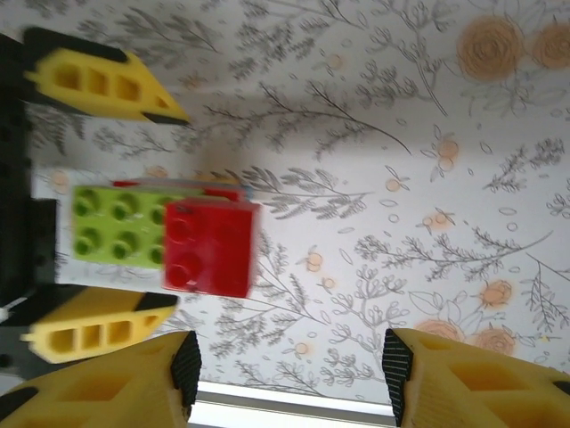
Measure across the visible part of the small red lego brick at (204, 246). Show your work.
Actual size ≈ 3.1 cm
Endpoints: (164, 243), (256, 250)
Apparent size = √((256 − 164)² + (250 − 243)²) = 92 px
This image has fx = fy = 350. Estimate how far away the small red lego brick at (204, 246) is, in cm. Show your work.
Distance from the camera = focal length × actual size / apparent size = 350 × 3.1 / 92 = 11.8 cm
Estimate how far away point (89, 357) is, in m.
0.161
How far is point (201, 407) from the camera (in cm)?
26.8
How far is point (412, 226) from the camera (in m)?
0.238
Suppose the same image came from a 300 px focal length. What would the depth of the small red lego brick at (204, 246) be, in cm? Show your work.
Distance from the camera = focal length × actual size / apparent size = 300 × 3.1 / 92 = 10.1 cm
